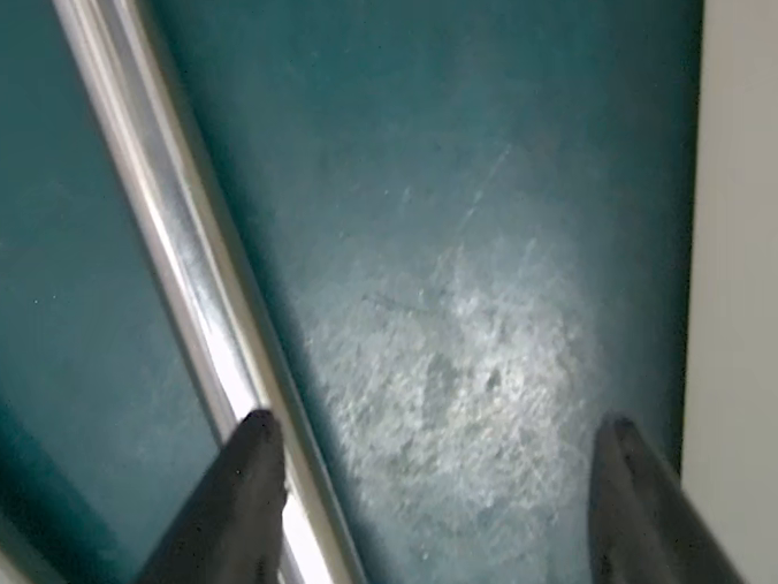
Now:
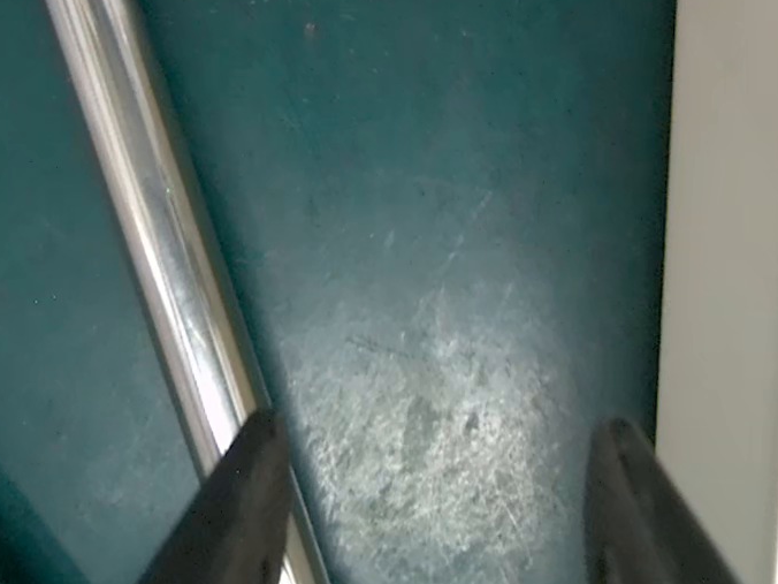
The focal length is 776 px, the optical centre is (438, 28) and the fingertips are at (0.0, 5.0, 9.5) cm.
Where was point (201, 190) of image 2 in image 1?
[207, 149]
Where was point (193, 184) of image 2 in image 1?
[199, 144]
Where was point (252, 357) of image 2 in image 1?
[265, 317]
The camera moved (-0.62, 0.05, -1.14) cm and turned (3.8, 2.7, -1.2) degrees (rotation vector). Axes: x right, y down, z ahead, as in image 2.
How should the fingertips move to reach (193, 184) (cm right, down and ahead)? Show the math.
Same point in image 1: (199, 144)
Lens distortion: small
Corrected for the turn = (199, 144) rotated by (-3.8, -2.7, 1.2) degrees = (152, 194)
Disparity in x = 152 - 193 = -41 px
Pixels from centre = 152 - 438 = -286 px
Depth = (focal length × move right - pixels from centre × move ahead) / disparity = (776 × (-0.62) - (-286) × (-1.14)) / (-41) = (-481.12 - 326.04) / (-41) = -807.16 / (-41) = 19.7 cm
Right of the camera ≈ -6.2 cm
Down from the camera ≈ 3.7 cm
From the fingertips = (right, down, depth) - fingertips = (-6.2, 3.7, 19.7) - (0.0, 5.0, 9.5) = (-6.2, -1.3, 10.2) cm
Between the fingers? no
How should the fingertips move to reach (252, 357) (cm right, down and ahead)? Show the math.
Same point in image 1: (265, 317)
Lens distortion: small
Corrected for the turn = (265, 317) rotated by (-3.8, -2.7, 1.2) degrees = (214, 377)
Disparity in x = 214 - 252 = -38 px
Pixels from centre = 214 - 438 = -224 px
Depth = (focal length × move right - pixels from centre × move ahead) / disparity = (776 × (-0.62) - (-224) × (-1.14)) / (-38) = (-481.12 - 255.36) / (-38) = -736.48 / (-38) = 19.4 cm
Right of the camera ≈ -4.7 cm
Down from the camera ≈ 7.7 cm
From the fingertips = (right, down, depth) - fingertips = (-4.7, 7.7, 19.4) - (0.0, 5.0, 9.5) = (-4.7, 2.7, 9.9) cm
Between the fingers? no
